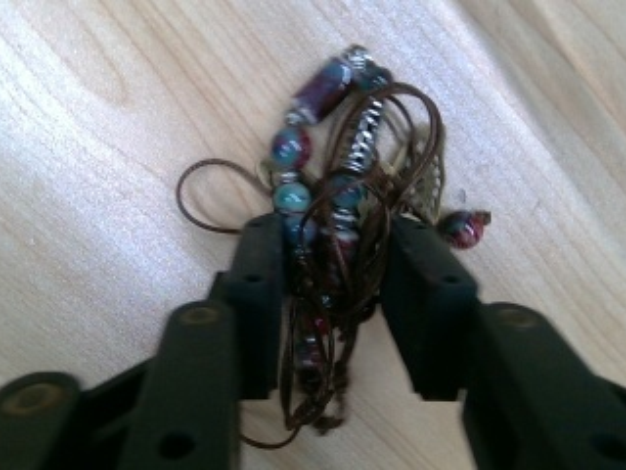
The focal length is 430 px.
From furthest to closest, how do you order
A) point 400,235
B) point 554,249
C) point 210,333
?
point 554,249 > point 400,235 > point 210,333

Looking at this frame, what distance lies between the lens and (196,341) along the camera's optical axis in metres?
0.063

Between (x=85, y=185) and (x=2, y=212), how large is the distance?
2.0 centimetres

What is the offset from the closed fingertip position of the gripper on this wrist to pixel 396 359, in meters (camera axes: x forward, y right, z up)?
(0.009, 0.019, -0.029)

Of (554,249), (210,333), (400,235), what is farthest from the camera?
(554,249)

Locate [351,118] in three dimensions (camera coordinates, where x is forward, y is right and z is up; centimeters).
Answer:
(8.7, 0.8, 2.4)

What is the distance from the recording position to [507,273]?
12.2 cm

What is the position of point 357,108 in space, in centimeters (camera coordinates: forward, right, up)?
(8.7, 0.9, 2.6)

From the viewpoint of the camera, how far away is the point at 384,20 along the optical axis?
0.335ft

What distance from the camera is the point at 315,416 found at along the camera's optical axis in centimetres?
11.8

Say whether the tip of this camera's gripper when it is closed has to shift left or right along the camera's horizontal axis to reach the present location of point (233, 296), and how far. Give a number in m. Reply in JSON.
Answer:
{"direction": "left", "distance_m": 0.018}

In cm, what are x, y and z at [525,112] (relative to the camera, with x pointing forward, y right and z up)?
(11.2, 5.5, 3.2)

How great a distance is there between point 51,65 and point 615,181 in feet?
0.484

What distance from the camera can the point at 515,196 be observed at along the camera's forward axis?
117 millimetres

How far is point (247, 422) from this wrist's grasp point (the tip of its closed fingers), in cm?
5.2

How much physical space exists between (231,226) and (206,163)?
0.055 ft

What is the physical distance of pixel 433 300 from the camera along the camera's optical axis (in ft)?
0.235

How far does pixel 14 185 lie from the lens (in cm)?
9.7

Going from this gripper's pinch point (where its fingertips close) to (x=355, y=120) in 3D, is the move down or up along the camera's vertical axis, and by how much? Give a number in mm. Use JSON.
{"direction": "up", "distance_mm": 30}

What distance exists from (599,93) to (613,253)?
46mm

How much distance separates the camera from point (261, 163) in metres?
0.104

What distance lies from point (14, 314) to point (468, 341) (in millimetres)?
105

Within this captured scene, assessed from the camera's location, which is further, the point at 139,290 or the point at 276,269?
the point at 139,290

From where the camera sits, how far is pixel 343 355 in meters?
0.098

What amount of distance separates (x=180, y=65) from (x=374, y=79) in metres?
0.045

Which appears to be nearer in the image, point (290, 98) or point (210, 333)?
point (210, 333)
